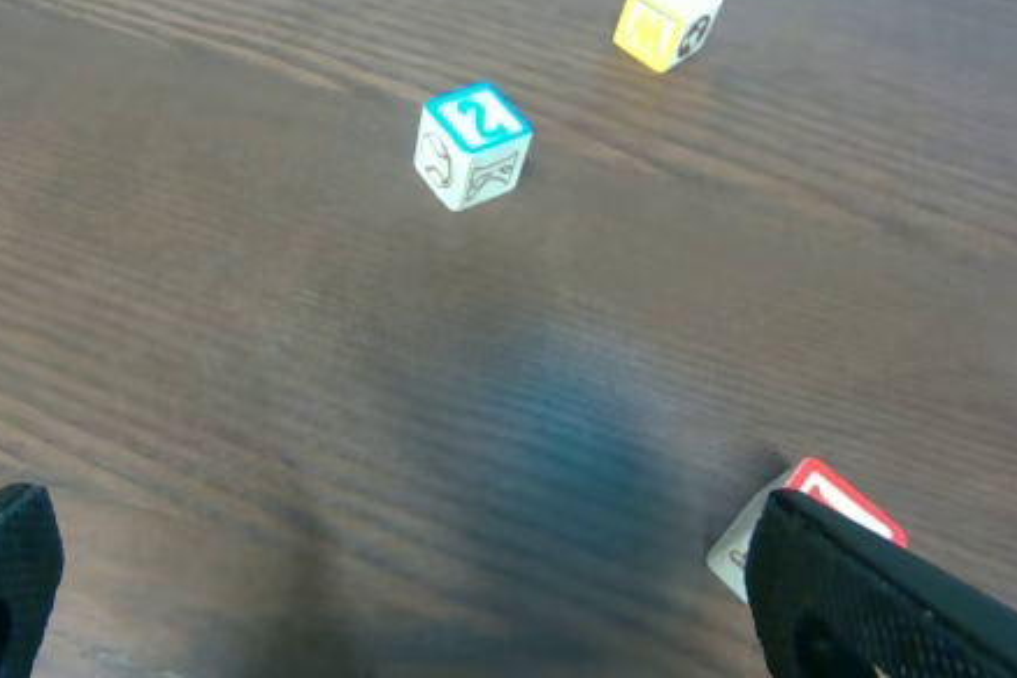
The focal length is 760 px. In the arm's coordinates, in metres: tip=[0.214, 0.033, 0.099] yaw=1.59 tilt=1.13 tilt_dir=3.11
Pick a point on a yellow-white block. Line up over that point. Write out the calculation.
Yellow-white block: at (667, 22)
Going straight down, the gripper lands: below the picture
Gap right in the picture ≈ 0.126 m
Gap up in the picture ≈ 0.253 m
Picture right, in the arm's axes = (cos(yaw), sin(yaw)) = (cos(1.59), sin(1.59)) = (-0.019, 1.000)
Picture up, in the arm's axes = (-sin(yaw), cos(yaw)) = (-1.000, -0.019)
Move = gap right * picture right + gap up * picture up = 0.126 * (-0.019, 1.000) + 0.253 * (-1.000, -0.019) = (-0.255, 0.121) m
New position = tip + move = (0.214, 0.033) + (-0.255, 0.121) = (-0.041, 0.154) m
Length of the move = sqrt((-0.255)^2 + 0.121^2) = 0.282 m
Lined up before the move (within 0.02 m)? 0.282 >= 0.02, so no
